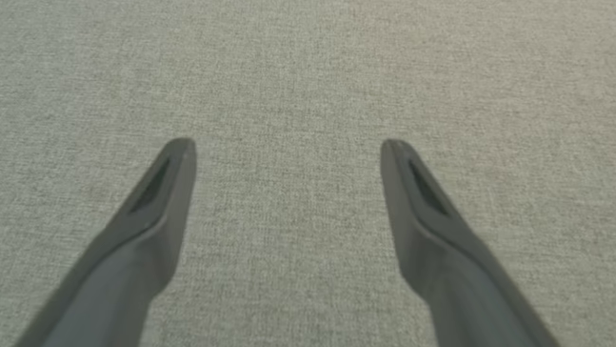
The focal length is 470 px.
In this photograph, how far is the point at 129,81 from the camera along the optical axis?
0.694 feet

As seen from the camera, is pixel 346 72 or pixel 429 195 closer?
pixel 429 195

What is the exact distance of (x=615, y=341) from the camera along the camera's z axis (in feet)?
0.518

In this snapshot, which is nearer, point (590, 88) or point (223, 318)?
point (223, 318)

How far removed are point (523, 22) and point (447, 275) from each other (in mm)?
236

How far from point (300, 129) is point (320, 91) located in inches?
1.03

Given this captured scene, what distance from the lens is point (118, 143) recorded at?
0.188 metres

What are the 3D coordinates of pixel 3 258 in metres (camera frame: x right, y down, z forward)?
(-0.105, 0.030, 0.155)

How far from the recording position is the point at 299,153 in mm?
191

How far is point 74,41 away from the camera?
23.0 cm

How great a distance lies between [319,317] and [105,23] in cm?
19.2

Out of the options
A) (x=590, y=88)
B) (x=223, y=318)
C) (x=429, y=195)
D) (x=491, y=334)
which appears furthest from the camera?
(x=590, y=88)

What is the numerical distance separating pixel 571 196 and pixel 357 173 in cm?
8.4

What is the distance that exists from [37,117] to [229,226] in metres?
0.102

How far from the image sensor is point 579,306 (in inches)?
6.43

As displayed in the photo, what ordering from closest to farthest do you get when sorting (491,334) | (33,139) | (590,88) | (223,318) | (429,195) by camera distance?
(491,334) → (429,195) → (223,318) → (33,139) → (590,88)

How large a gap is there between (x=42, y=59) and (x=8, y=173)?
0.073 m

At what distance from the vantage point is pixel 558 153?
20.4 cm

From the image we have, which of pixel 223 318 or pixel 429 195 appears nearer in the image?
pixel 429 195

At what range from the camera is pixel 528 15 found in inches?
10.79

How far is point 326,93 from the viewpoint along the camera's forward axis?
21.4 cm

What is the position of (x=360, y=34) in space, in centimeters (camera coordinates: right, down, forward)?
(2.8, -7.4, 24.7)

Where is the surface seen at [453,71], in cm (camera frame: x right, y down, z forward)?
(7.2, -5.0, 23.2)
